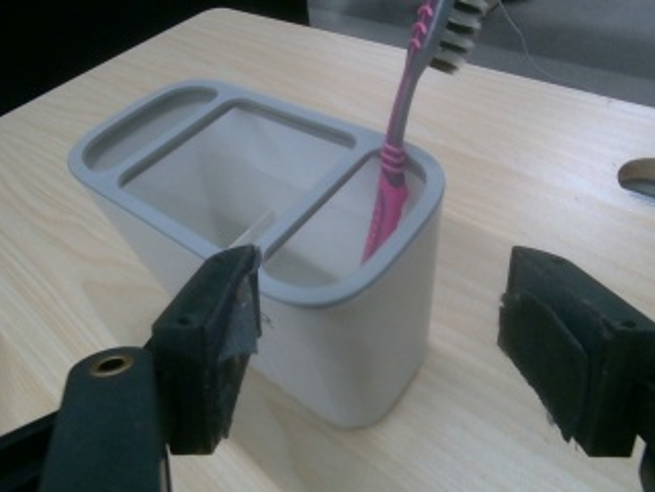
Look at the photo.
### Say how far the holder located at (426, 189) is from the toothbrush located at (398, 154).
Roughly 18 mm.

### Say how far point (617, 56) is from point (232, 206).
Roughly 1857 mm.

### Say how far point (138, 296) is from point (510, 140).
Roughly 283 mm.

### Say how far point (547, 324) is from point (115, 247).
Roughly 294 mm.

### Under 70 mm from the camera, the holder located at (426, 189)?
No.

### whether point (391, 308) is farther from the viewer than point (138, 296)
No.

